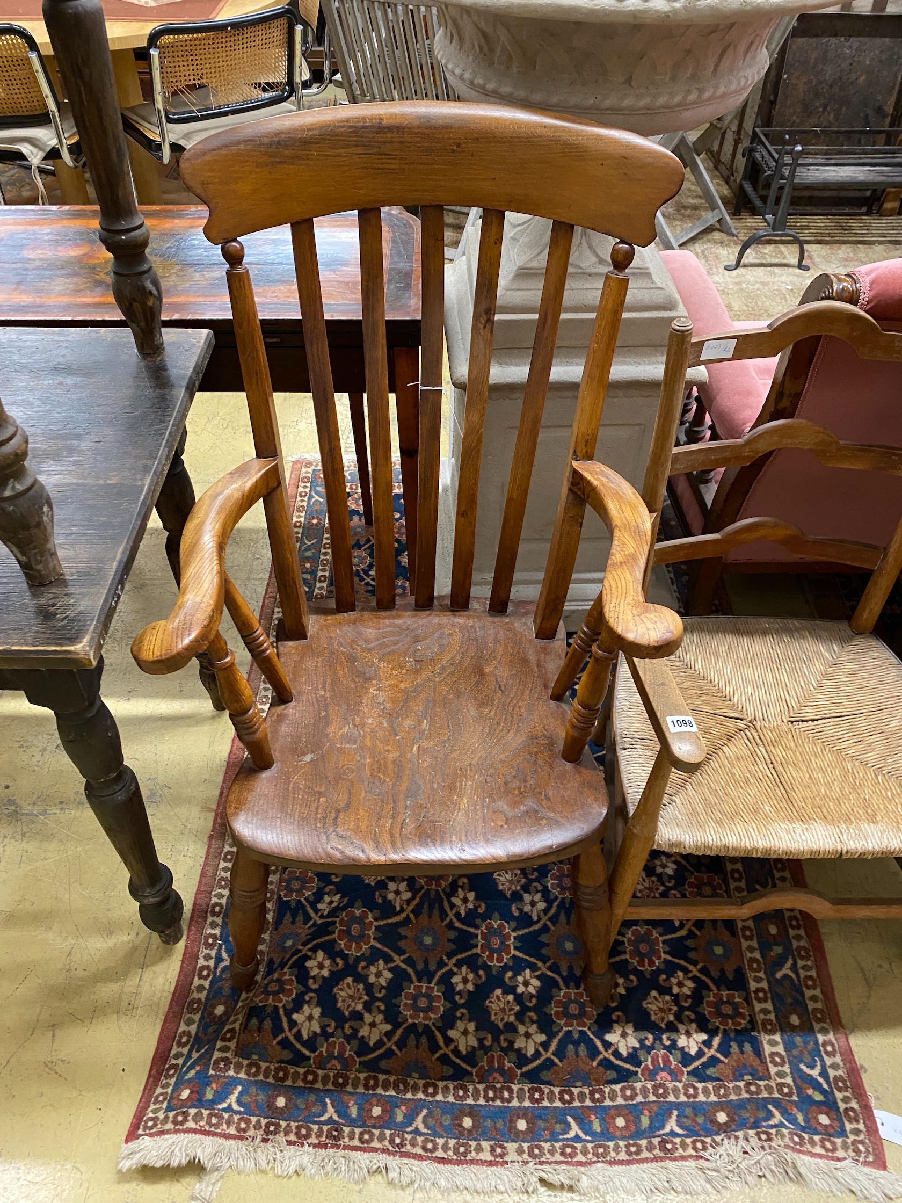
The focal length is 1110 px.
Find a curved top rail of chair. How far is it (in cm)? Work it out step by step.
Position in the image: (429, 166)
Edge pixels: (181, 162), (682, 169)
Apparent span = √((682 − 181)² + (169 − 162)²) = 501 px
Actual span ≈ 55.7 cm
Distance = focal length × actual span ÷ apparent span = 1110 × 55.7 ÷ 501 = 123.4 cm
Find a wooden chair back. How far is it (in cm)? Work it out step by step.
Position in the image: (431, 181)
Edge pixels: (416, 105), (452, 607)
Apparent span = √((452 − 416)² + (607 − 105)²) = 503 px
Actual span ≈ 56.9 cm
Distance = focal length × actual span ÷ apparent span = 1110 × 56.9 ÷ 503 = 125.6 cm
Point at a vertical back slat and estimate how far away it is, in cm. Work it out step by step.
Position in the image: (431, 403)
Edge pixels: (427, 605), (434, 204)
Apparent span = √((434 − 427)² + (605 − 204)²) = 401 px
Actual span ≈ 50.9 cm
Distance = focal length × actual span ÷ apparent span = 1110 × 50.9 ÷ 401 = 140.9 cm
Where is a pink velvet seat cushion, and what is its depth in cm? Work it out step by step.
Position in the image: (727, 378)
Edge pixels: (681, 251), (748, 428)
Apparent span = √((748 − 681)² + (428 − 251)²) = 189 px
Actual span ≈ 36.9 cm
Distance = focal length × actual span ÷ apparent span = 1110 × 36.9 ÷ 189 = 216.7 cm
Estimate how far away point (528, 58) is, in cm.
143.9
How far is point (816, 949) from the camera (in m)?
1.665
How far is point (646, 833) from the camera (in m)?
1.376
